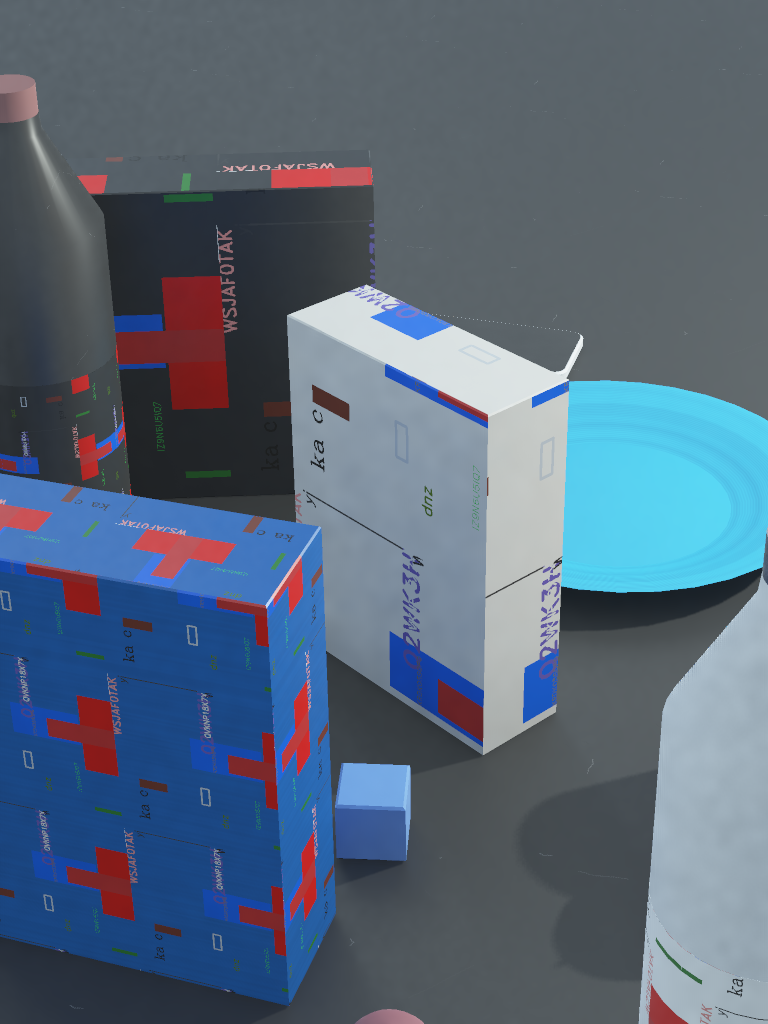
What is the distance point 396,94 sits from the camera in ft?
6.249

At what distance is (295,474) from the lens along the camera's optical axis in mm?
1062

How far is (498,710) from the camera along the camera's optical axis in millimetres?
1015

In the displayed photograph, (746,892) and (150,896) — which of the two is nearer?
(746,892)

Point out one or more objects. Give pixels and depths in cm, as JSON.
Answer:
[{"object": "box", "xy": [222, 302], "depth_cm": 118.1}]

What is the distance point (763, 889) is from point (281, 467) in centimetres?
64.5

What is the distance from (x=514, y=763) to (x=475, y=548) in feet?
0.426

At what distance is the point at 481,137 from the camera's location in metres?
1.801

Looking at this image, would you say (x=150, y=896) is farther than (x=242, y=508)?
No

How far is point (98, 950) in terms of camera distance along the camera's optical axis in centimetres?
89.4

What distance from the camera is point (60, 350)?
3.443ft

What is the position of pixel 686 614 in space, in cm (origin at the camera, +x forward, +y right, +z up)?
(113.2, 17.7, -6.0)

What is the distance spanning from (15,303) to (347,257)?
22.7 centimetres

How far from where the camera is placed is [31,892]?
888 mm

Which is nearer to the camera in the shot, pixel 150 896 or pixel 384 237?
pixel 150 896

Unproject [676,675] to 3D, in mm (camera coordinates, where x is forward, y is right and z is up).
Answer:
(1081, 164, -92)

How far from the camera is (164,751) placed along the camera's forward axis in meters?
0.815

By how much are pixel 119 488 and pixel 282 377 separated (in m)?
0.144
